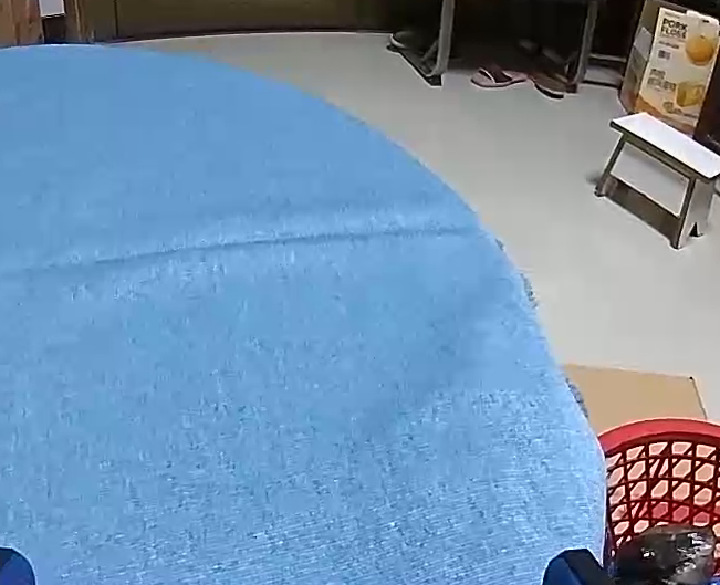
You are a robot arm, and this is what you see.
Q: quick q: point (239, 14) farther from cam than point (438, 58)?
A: Yes
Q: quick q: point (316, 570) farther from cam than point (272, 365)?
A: No
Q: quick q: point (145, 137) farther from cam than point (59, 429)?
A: Yes
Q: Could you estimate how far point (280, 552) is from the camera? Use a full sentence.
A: Looking through the camera, point (280, 552) is about 22.0cm away.
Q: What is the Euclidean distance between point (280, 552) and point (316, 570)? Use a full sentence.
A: Between point (280, 552) and point (316, 570), the distance is 1.4cm.
